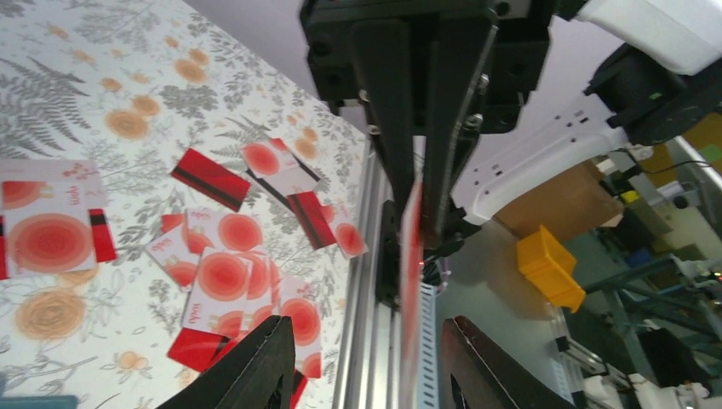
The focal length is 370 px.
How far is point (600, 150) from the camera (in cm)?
39.4
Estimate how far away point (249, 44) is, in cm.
67.0
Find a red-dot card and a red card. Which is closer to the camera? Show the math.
Red-dot card: at (46, 221), depth ≈ 30.5 cm
Red card: at (199, 172), depth ≈ 43.3 cm
Compare the depths: 30.5 < 43.3
Closer to the camera: red-dot card
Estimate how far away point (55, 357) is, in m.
0.266
